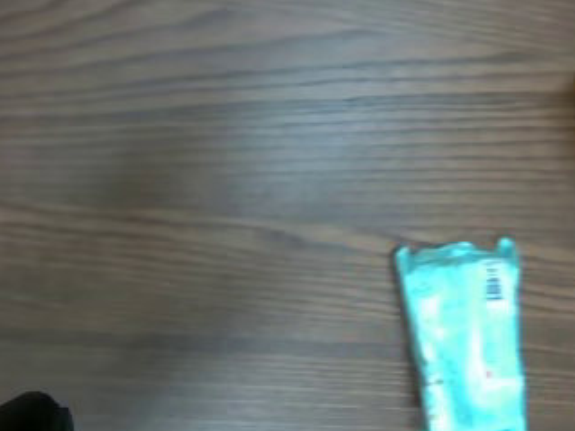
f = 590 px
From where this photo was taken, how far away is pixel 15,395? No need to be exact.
35 cm or so.
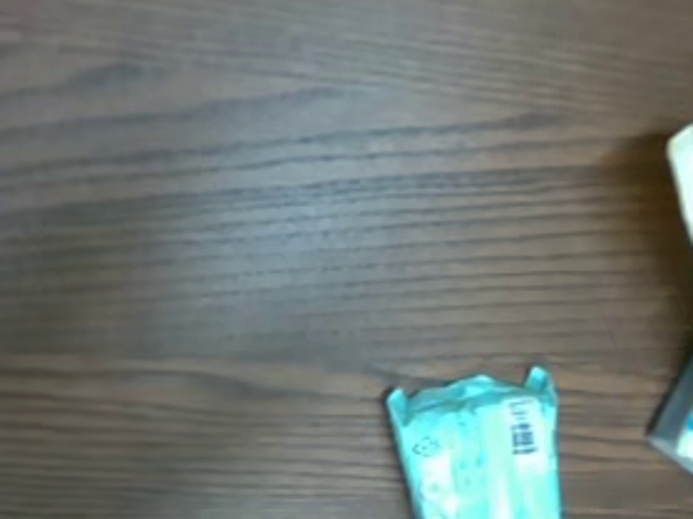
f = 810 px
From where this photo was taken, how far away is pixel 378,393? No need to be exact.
36 cm or so.
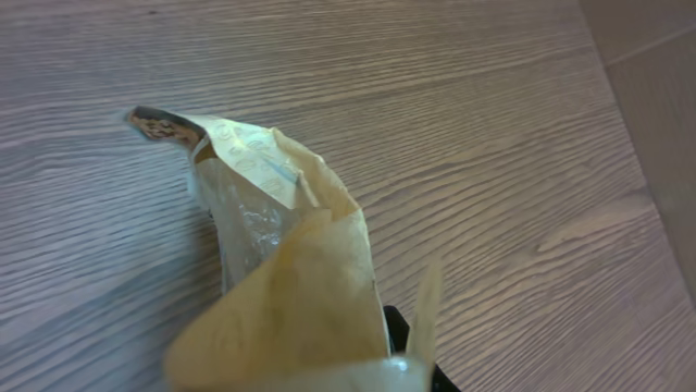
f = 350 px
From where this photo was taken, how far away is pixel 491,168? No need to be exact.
38 cm or so.
